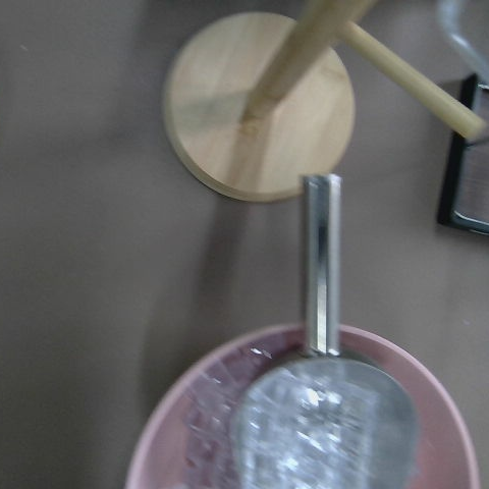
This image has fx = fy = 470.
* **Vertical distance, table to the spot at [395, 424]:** 9.3 centimeters
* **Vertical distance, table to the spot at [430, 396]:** 8.5 centimeters
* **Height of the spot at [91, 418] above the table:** 0.0 centimeters
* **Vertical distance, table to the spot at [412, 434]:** 10.1 centimeters
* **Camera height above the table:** 35.4 centimeters
